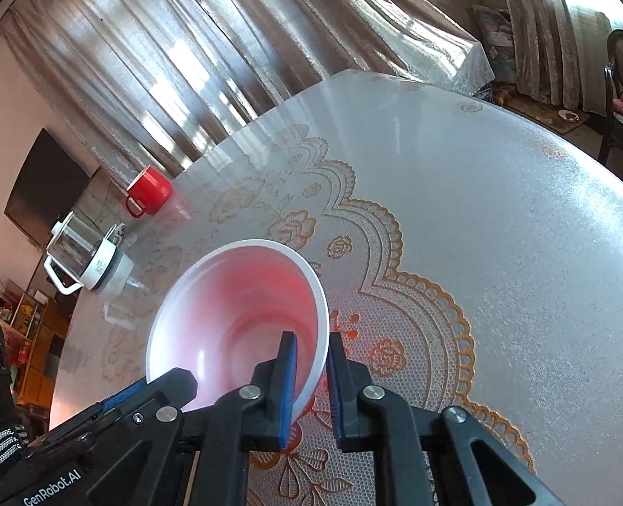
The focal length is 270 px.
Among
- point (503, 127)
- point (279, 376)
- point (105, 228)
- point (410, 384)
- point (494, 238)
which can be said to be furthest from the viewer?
point (105, 228)

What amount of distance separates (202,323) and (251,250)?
0.202ft

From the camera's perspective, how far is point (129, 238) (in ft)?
1.774

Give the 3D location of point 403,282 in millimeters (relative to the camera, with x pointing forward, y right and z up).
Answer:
(158, 56, -17)

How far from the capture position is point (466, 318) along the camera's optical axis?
0.410ft

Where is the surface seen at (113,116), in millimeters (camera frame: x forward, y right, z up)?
(1200, -1233, 880)

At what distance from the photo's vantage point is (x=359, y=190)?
0.760ft

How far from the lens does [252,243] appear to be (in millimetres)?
158

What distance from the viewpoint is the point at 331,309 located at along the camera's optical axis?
0.561ft

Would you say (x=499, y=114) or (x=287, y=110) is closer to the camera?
(x=499, y=114)

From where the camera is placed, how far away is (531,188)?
147 millimetres

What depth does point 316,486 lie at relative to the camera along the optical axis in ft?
0.335

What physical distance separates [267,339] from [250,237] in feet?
0.410

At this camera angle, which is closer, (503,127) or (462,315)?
(462,315)

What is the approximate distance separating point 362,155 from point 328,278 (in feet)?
0.482

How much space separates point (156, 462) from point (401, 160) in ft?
0.863

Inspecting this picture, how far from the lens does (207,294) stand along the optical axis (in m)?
0.168

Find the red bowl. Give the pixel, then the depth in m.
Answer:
(246, 308), 0.176 m
